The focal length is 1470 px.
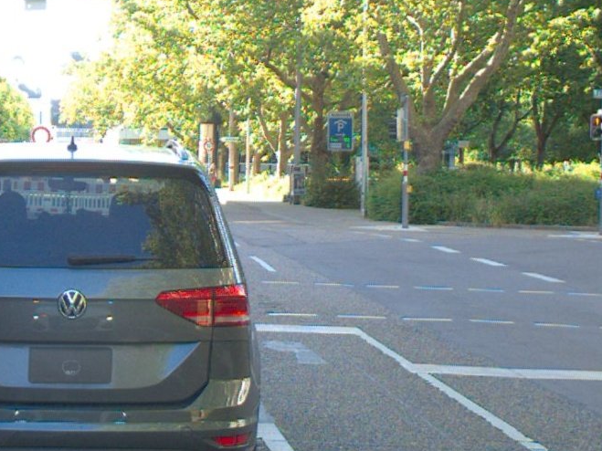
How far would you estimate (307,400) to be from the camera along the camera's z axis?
9.92 meters

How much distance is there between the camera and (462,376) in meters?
11.5

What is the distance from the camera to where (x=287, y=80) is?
61718mm

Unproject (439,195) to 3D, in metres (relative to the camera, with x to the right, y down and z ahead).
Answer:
(3.87, -0.81, 42.78)

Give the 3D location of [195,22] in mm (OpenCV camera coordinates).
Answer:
(-4601, -8432, 64135)

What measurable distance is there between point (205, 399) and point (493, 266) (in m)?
18.2

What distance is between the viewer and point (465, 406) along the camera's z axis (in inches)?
397

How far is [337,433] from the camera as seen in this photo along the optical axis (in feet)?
28.9

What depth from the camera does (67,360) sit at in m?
6.03

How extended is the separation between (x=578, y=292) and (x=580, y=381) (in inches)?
334

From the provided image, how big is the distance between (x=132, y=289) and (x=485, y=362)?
6.79 m

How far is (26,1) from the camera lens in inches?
1496

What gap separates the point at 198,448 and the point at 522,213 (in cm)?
3551

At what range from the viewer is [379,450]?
327 inches

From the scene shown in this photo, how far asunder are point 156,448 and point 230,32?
185ft

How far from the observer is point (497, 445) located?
345 inches

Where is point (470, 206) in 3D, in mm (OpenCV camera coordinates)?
(4668, -511, 42098)

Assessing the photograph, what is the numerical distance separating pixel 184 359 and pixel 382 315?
31.7 ft
